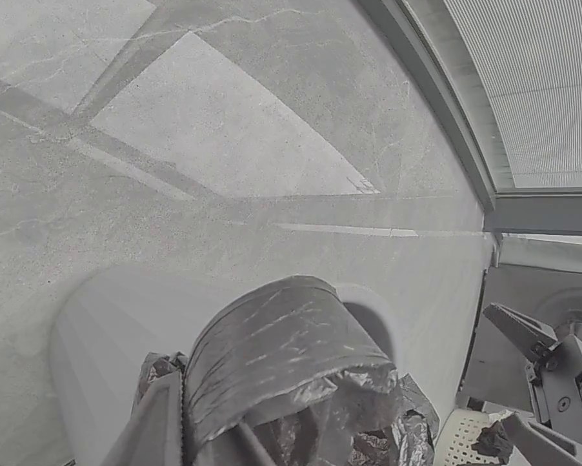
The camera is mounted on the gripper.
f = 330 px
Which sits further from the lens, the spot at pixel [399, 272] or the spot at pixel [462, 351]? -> spot at pixel [462, 351]
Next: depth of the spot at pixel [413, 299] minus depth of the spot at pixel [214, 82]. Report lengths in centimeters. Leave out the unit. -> 52.2
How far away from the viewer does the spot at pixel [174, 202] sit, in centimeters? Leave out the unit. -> 36.4
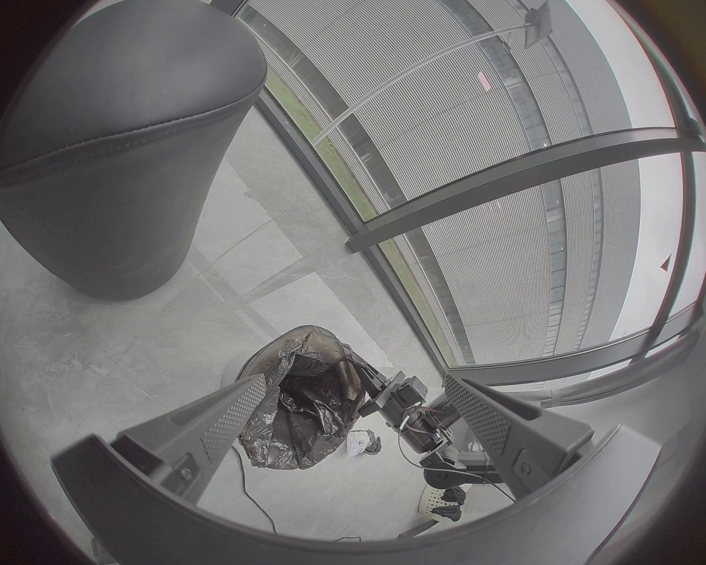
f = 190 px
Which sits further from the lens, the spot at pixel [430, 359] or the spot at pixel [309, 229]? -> spot at pixel [430, 359]
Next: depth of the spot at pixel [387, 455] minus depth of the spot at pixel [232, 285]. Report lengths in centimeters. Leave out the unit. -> 28.4
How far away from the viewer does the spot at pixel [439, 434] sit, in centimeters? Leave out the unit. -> 25.6
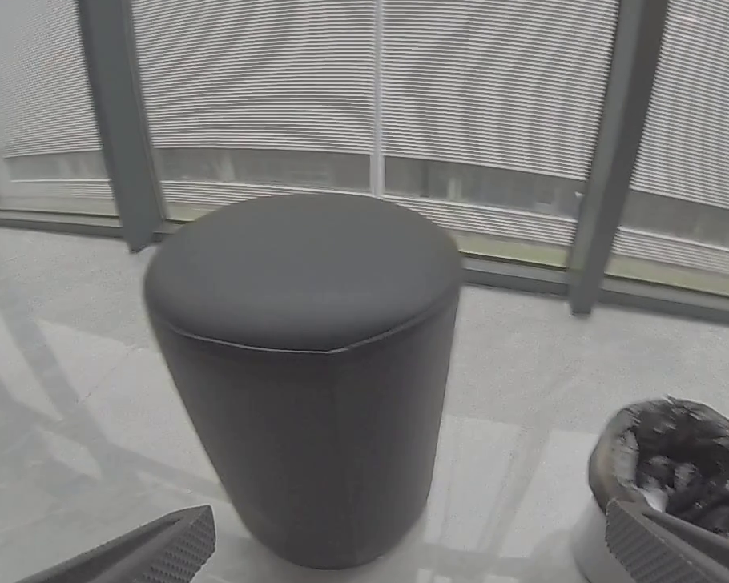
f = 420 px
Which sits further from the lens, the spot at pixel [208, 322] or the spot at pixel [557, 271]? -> spot at pixel [557, 271]
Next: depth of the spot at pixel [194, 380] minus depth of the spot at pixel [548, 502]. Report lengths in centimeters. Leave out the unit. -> -30.1
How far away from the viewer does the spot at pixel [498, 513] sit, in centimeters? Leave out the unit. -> 61.0
